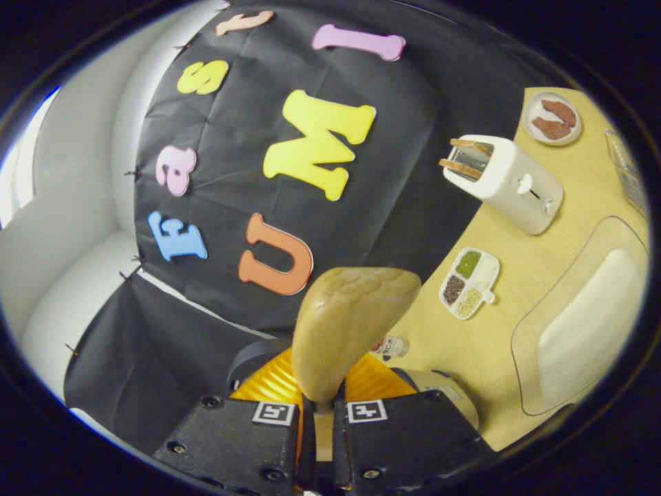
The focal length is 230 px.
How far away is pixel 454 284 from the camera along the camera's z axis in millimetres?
477

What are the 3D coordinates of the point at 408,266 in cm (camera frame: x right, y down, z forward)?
(25.6, 6.6, 68.7)

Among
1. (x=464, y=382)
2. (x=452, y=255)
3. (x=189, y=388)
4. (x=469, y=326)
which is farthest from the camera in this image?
(x=189, y=388)

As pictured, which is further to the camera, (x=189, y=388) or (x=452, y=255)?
(x=189, y=388)

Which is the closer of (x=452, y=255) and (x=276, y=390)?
(x=276, y=390)

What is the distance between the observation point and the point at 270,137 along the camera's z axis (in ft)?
2.05

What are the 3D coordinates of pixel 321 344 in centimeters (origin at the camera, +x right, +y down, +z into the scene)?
(-0.3, 3.8, 7.0)

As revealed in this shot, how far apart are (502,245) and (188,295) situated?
4.022 feet

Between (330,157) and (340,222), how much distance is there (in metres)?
0.23

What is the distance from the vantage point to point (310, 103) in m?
0.55

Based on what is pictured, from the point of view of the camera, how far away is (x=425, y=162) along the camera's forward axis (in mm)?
548

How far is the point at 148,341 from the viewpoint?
76.6 cm

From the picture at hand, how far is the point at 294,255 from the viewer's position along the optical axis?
0.77m

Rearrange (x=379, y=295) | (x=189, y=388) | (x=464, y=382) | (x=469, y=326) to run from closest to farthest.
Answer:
1. (x=379, y=295)
2. (x=464, y=382)
3. (x=469, y=326)
4. (x=189, y=388)

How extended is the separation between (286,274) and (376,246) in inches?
13.80

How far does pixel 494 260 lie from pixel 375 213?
1.249 ft

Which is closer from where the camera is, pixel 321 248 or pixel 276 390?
pixel 276 390

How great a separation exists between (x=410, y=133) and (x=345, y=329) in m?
0.64

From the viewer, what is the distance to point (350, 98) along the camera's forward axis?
1.671 feet

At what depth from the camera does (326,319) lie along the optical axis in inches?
2.65

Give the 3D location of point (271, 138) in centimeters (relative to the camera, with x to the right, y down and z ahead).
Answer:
(-18.8, -41.1, 62.7)

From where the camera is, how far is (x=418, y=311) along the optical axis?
596mm

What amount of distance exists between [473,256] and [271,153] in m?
0.68
